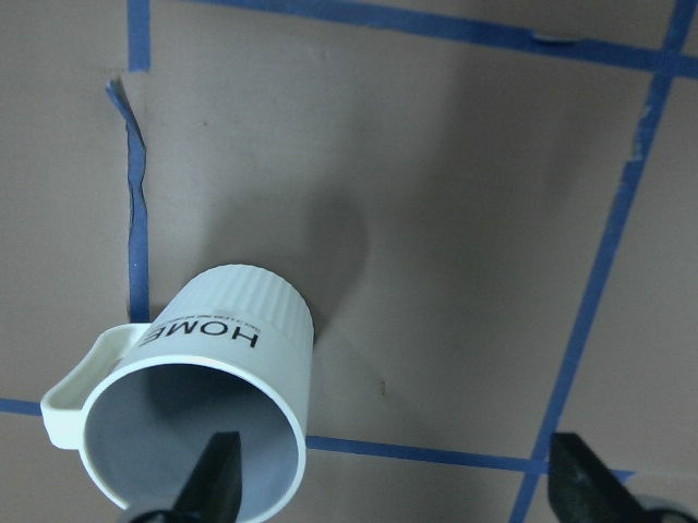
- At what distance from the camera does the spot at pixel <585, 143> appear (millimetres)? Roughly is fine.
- approximately 243 mm
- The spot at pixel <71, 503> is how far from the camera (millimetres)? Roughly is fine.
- approximately 326 mm
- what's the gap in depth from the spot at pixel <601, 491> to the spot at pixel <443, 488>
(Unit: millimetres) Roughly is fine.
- approximately 207 mm
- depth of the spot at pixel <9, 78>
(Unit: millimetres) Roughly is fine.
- approximately 232 mm
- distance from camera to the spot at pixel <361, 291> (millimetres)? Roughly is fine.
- approximately 271 mm
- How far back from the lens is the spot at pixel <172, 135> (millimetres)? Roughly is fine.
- approximately 241 mm
